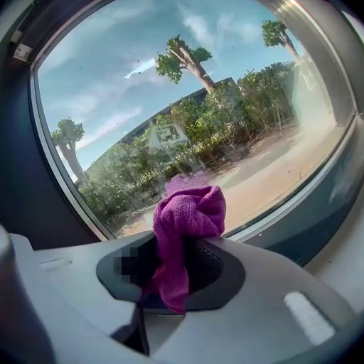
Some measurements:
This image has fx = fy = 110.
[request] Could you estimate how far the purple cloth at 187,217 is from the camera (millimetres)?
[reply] 90 millimetres
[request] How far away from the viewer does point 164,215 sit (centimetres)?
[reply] 9.0 centimetres
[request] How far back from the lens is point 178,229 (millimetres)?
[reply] 90 millimetres
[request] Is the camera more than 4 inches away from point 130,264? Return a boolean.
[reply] false
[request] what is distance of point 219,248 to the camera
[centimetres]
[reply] 6.6 centimetres
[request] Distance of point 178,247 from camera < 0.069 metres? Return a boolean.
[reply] false
